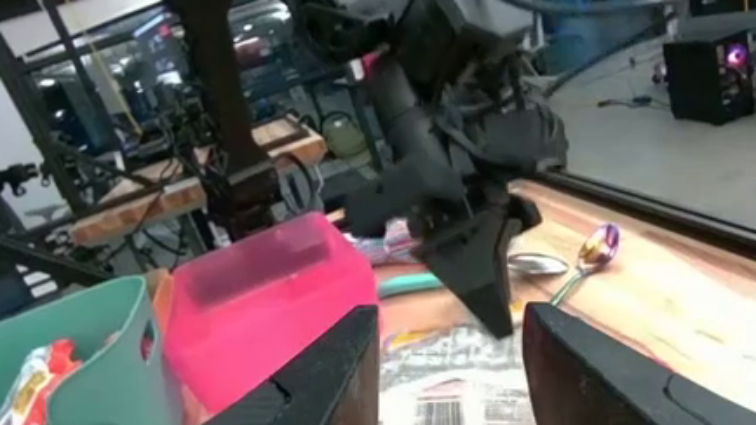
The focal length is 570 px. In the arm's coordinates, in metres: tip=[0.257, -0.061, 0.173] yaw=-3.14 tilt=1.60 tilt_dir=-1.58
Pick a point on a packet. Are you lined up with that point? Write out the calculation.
Packet: at (453, 399)
Where the gripper would land if lowered straight down: below the picture
Offset right in the picture ≈ -0.032 m
Offset up in the picture ≈ 0.185 m
Picture right, in the arm's axes = (cos(yaw), sin(yaw)) = (cos(-3.14), sin(-3.14)) = (-1.000, -0.002)
Picture up, in the arm's axes = (-sin(yaw), cos(yaw)) = (0.002, -1.000)
Move = offset right × picture right + offset up × picture up = -0.032 × (-1.000, -0.002) + 0.185 × (0.002, -1.000) = (0.032, -0.185) m
New position = tip + move = (0.257, -0.061) + (0.032, -0.185) = (0.289, -0.246) m
Distance to move = √(0.032² + (-0.185)²) = 0.188 m
Lined up (within 0.02 m)? 0.188 ≥ 0.02, so no
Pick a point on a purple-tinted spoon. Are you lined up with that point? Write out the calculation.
Purple-tinted spoon: at (594, 251)
Where the gripper would land if lowered straight down: below the picture
Offset right in the picture ≈ 0.107 m
Offset up in the picture ≈ 0.377 m
Picture right, in the arm's axes = (cos(yaw), sin(yaw)) = (cos(-3.14), sin(-3.14)) = (-1.000, -0.002)
Picture up, in the arm's axes = (-sin(yaw), cos(yaw)) = (0.002, -1.000)
Move = offset right × picture right + offset up × picture up = 0.107 × (-1.000, -0.002) + 0.377 × (0.002, -1.000) = (-0.106, -0.377) m
New position = tip + move = (0.257, -0.061) + (-0.106, -0.377) = (0.151, -0.438) m
Distance to move = √((-0.106)² + (-0.377)²) = 0.392 m
Lined up (within 0.02 m)? 0.392 ≥ 0.02, so no
